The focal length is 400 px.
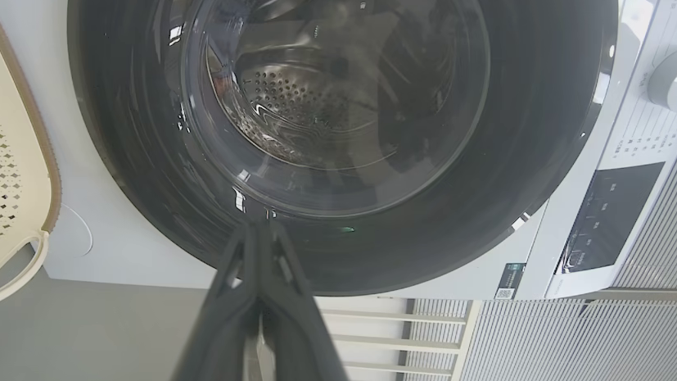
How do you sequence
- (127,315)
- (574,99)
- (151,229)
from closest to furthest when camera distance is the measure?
(574,99) → (151,229) → (127,315)

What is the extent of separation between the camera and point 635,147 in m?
0.42

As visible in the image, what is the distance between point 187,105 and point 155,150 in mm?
55

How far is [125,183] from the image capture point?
38.0cm

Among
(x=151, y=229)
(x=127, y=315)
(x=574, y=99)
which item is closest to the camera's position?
(x=574, y=99)

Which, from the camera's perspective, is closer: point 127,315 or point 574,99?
point 574,99

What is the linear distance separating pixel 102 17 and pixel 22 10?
4.16 inches

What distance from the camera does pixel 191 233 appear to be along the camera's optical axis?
41.1 cm

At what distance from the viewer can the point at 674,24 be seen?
0.36m

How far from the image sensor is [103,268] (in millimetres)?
517

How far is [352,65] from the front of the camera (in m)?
0.38

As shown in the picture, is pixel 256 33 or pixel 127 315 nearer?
pixel 256 33

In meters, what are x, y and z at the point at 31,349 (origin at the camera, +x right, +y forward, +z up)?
(-0.440, 0.520, -0.234)

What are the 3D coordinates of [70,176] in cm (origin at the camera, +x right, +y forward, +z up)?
(-31.6, 42.8, 1.4)

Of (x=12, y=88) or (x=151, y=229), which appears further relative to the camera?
(x=151, y=229)

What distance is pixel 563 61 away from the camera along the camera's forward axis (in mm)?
333

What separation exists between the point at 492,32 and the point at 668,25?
144mm

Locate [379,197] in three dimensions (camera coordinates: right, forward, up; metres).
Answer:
(0.041, 0.432, -0.008)

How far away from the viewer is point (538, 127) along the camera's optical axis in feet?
1.20

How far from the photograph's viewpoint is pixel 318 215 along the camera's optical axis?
1.414 ft

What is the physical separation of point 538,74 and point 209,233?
0.34 m

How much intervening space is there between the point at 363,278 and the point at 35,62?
0.41m

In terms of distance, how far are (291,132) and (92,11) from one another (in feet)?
0.72
